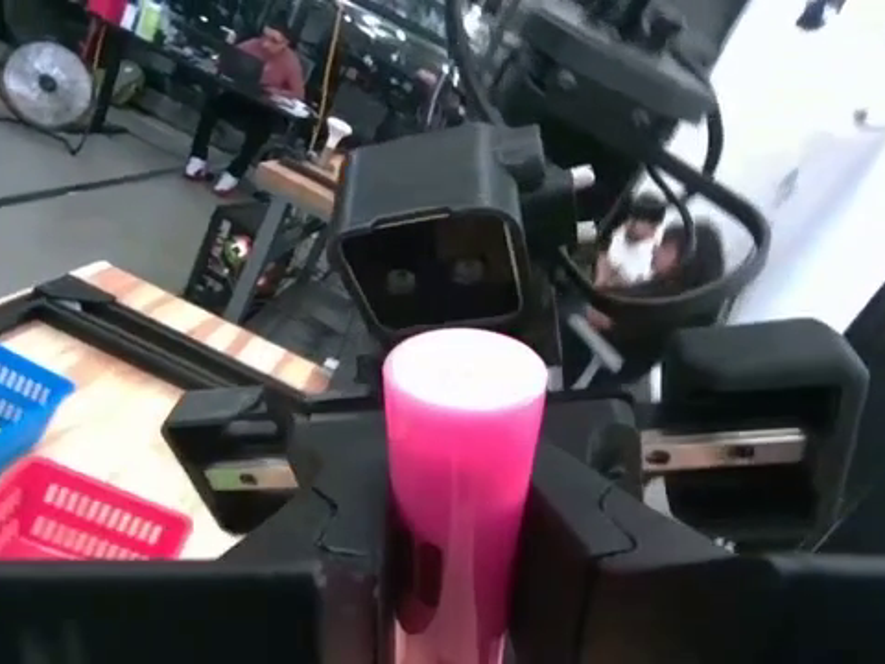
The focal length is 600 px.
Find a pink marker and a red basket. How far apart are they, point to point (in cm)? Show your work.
Pink marker: at (465, 375), depth: about 7.1 cm
Red basket: at (56, 515), depth: about 38.5 cm
Gap in the image plane: about 25.1 cm
Depth gap = 38.5 - 7.1 = 31.4 cm
Total distance = sqrt(gap in the image plane^2 + depth gap^2) = sqrt(25.1^2 + 31.4^2) = 40.2 cm
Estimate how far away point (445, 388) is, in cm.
6.8
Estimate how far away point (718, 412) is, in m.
0.155
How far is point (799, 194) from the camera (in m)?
3.444
